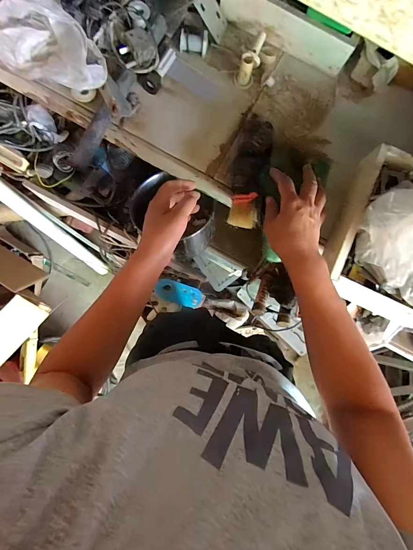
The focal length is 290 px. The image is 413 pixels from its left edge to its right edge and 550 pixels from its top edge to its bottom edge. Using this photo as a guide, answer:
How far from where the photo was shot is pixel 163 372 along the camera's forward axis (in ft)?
0.892

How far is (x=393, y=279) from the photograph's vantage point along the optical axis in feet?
1.087

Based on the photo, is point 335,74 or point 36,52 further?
point 335,74

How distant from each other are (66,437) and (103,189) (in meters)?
0.669

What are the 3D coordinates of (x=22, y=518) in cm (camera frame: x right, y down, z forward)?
(-8.8, 11.7, 14.1)

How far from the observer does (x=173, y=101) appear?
0.504 meters

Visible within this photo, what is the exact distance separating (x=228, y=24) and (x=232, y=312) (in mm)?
982

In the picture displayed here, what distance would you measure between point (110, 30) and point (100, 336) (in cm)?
48.3

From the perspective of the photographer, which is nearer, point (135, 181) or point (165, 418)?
point (165, 418)

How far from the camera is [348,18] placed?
7.42 inches

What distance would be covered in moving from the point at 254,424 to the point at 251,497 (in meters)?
0.067

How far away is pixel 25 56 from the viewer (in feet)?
1.346

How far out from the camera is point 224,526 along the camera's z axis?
0.172m

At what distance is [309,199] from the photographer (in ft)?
1.391

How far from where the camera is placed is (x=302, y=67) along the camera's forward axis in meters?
0.537

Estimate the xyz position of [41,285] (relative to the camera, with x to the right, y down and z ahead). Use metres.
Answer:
(-0.734, 0.049, 1.315)

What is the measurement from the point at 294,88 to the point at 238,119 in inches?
4.79

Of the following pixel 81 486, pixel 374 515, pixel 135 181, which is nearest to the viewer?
pixel 81 486

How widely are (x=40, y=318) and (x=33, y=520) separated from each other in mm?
1061

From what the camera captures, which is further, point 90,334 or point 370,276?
point 370,276

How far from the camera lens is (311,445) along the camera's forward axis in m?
0.248

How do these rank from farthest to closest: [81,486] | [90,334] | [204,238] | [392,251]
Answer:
[204,238], [90,334], [392,251], [81,486]

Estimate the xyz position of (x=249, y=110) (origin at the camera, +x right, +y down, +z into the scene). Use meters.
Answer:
(0.075, -0.286, 0.512)
